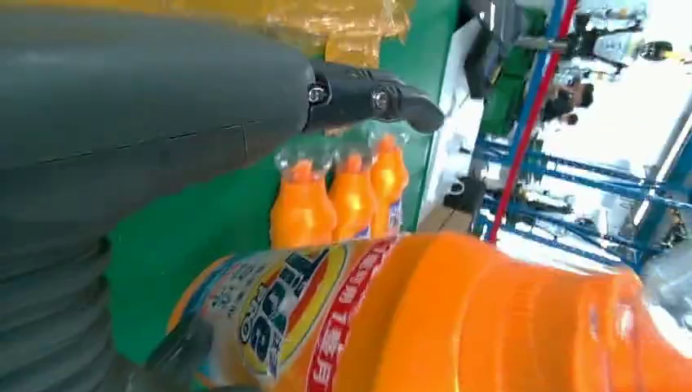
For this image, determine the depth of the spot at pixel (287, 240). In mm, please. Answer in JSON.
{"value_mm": 374}
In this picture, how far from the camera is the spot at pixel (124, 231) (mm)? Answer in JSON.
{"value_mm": 256}
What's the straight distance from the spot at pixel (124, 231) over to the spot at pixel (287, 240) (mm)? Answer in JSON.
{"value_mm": 156}
